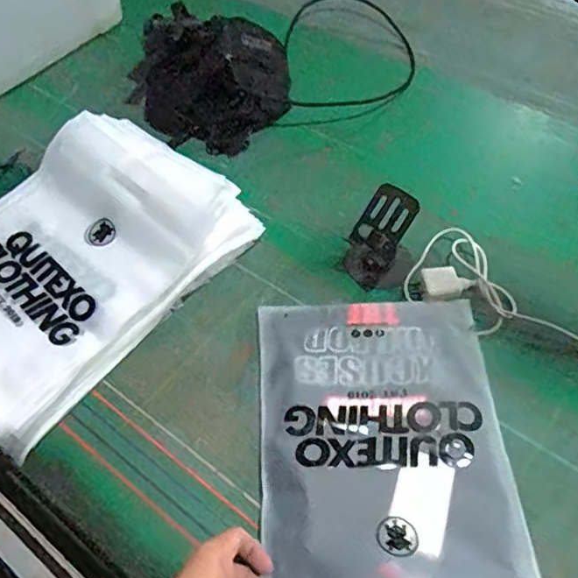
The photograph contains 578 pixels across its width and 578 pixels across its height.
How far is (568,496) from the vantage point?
0.53 m

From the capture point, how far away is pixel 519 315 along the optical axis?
0.66 meters

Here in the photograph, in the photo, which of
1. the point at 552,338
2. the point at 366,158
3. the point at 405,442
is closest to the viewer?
the point at 405,442

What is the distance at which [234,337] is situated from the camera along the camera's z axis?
0.65 metres

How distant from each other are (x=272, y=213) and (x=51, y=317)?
0.31m

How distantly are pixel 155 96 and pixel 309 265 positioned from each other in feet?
1.42

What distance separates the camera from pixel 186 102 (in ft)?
2.93

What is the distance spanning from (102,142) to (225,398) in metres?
0.38

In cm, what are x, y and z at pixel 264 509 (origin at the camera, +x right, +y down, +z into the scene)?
(-2.4, 20.8, 52.4)

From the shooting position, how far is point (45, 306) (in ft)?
2.10

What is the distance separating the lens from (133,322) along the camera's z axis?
0.63 metres

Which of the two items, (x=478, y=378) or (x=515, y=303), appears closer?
(x=478, y=378)

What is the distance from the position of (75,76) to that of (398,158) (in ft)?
1.95

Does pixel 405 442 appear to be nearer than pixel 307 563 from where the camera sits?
No

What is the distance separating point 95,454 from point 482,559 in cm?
38.9

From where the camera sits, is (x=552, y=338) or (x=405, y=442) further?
(x=552, y=338)

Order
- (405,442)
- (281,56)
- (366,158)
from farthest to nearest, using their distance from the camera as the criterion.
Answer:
(281,56) → (366,158) → (405,442)

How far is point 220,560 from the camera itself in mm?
443

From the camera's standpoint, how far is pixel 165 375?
0.63 metres

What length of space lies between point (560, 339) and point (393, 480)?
265 millimetres

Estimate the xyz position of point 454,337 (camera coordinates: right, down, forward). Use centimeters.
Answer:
(18.6, 5.5, 63.3)

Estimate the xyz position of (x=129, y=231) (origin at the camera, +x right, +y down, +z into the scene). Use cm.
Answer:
(-19.5, -7.0, 68.1)

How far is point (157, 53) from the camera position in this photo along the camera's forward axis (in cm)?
94.8
